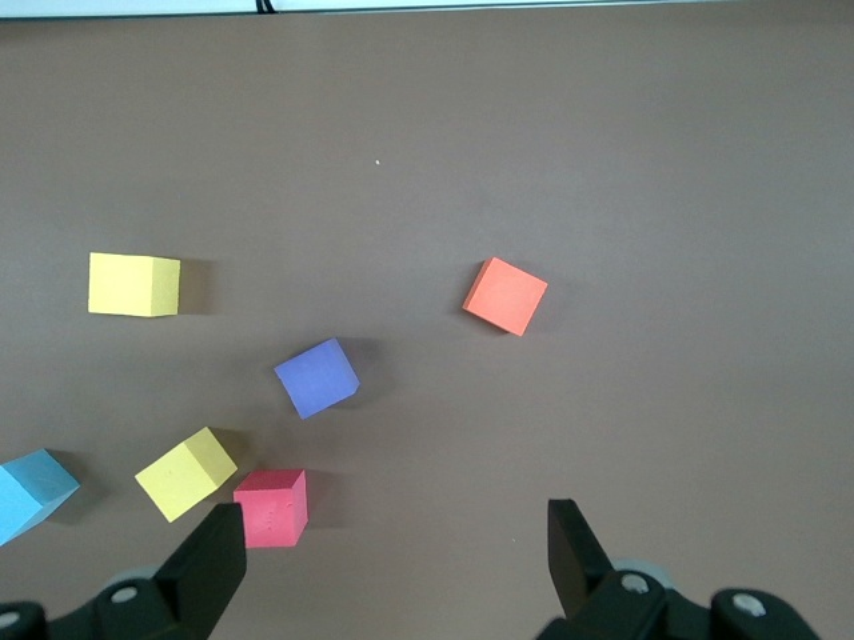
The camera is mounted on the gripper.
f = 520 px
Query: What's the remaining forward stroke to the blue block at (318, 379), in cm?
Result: 35.4cm
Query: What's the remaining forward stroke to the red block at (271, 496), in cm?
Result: 34.8cm
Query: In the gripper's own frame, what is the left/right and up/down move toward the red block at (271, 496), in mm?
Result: left: 148mm and down: 160mm
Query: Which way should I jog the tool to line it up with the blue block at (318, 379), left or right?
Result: left
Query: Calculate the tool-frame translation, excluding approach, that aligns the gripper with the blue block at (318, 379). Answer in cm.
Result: left: 9.8cm and down: 3.9cm
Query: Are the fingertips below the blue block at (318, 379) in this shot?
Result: yes
